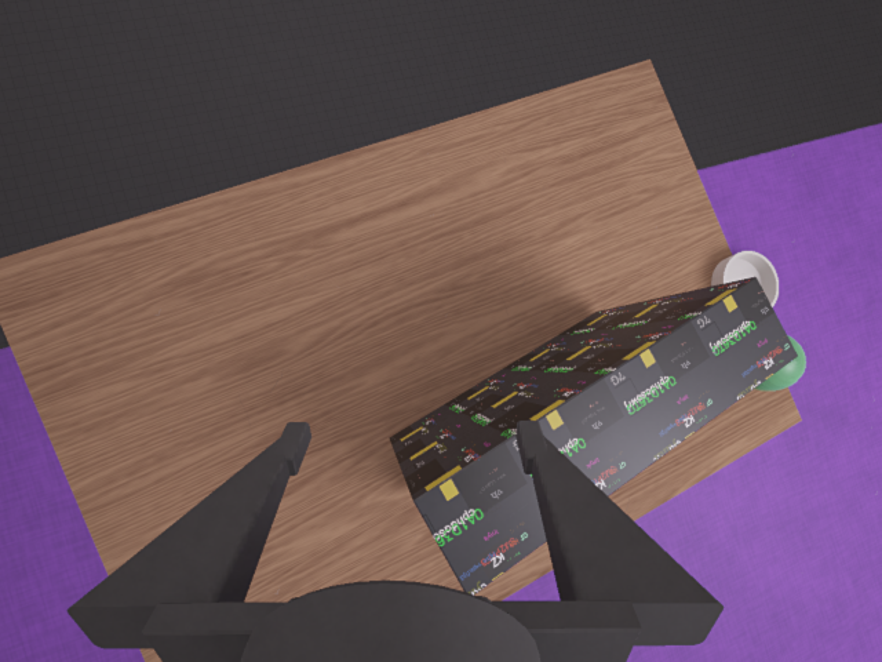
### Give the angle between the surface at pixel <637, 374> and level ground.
0°.

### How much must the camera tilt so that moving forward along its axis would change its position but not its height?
78°.

